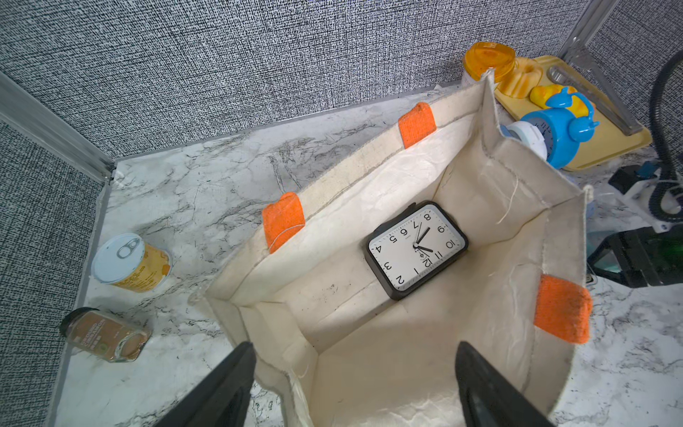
1. Check if point (97, 151) is closer to camera than point (179, 61). Yes or no?
No.
2. How far into the scene is point (75, 95), counting from the camera, in centimeters? No need to be exact.
Estimated at 44 centimetres.
3. Find the distance between point (615, 227) and the camera. Use centimeters. No need to be exact.
I'd say 41 centimetres.
4. how far is it point (179, 61) to point (75, 95)
Use centimeters. No need to be exact.
It comes to 20 centimetres.
5. How much distance lies between point (97, 151) and point (587, 48), point to point, in centimeters? No need to be exact.
Estimated: 120 centimetres.
